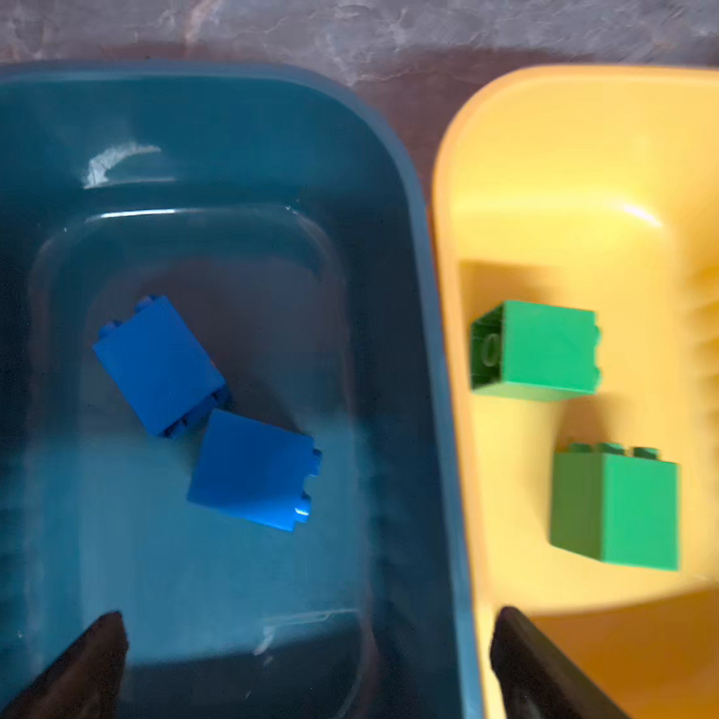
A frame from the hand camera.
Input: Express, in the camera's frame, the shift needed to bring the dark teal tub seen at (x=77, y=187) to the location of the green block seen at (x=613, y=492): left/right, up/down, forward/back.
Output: Right: 21 centimetres / down: 11 centimetres / back: 1 centimetre
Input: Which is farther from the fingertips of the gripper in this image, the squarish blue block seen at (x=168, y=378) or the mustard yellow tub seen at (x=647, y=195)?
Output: The mustard yellow tub
